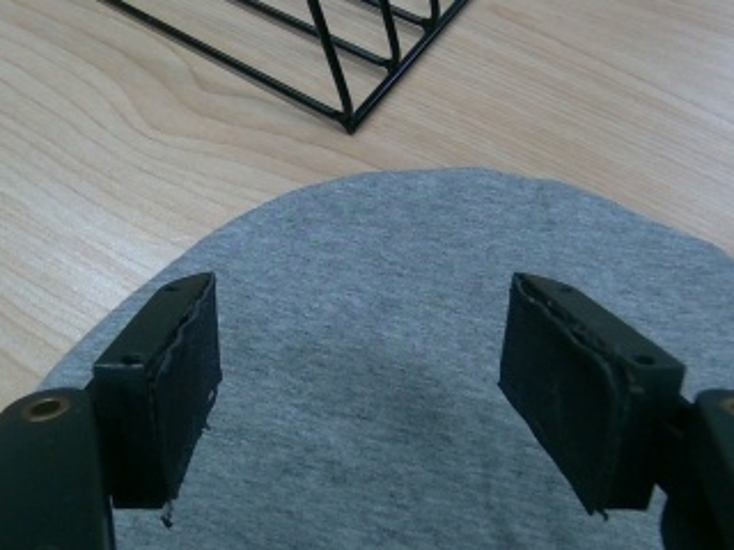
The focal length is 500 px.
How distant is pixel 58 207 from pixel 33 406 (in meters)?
0.11

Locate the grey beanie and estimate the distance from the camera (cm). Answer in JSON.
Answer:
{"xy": [386, 262], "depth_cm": 14.8}

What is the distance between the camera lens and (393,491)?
0.12 m

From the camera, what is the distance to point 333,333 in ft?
0.44

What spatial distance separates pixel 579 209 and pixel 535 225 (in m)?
0.02

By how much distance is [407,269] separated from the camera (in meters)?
0.15

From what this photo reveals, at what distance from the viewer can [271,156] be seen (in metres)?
0.17

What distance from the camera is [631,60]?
0.690 feet

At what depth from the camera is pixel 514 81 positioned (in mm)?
198

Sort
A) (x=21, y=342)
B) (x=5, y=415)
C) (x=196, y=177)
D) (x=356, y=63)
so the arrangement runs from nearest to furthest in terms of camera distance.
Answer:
(x=5, y=415), (x=21, y=342), (x=196, y=177), (x=356, y=63)

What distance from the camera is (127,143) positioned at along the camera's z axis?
0.538 feet

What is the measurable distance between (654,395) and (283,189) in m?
0.12

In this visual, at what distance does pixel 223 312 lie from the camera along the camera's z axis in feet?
0.43

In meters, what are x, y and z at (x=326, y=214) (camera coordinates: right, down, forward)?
(-0.013, -0.019, 0.153)

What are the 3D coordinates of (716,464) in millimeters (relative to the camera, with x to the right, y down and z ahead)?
(38, 21, 58)

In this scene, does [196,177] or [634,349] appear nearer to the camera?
[634,349]

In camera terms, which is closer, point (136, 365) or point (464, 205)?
point (136, 365)

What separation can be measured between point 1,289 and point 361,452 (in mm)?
112
